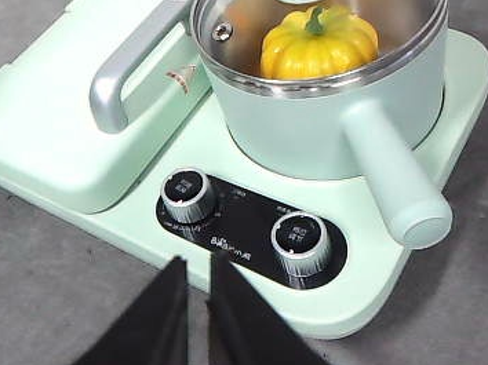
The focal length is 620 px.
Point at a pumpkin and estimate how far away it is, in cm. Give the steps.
Position in the image: (317, 40)
Edge pixels: (263, 49), (376, 33)
Size in the image = √((376 - 263)² + (49 - 33)²) = 114 px
Real size ≈ 7.7 cm
Distance = focal length × real size / size in the image = 620 × 7.7 / 114 = 41.9 cm
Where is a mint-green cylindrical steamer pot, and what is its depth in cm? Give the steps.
Position in the image: (352, 123)
Edge pixels: (212, 89), (442, 84)
Size in the image = √((442 - 212)² + (89 - 84)²) = 230 px
Real size ≈ 14.4 cm
Distance = focal length × real size / size in the image = 620 × 14.4 / 230 = 38.8 cm
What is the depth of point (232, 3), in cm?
43.6
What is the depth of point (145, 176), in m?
0.446
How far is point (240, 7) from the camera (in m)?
0.439
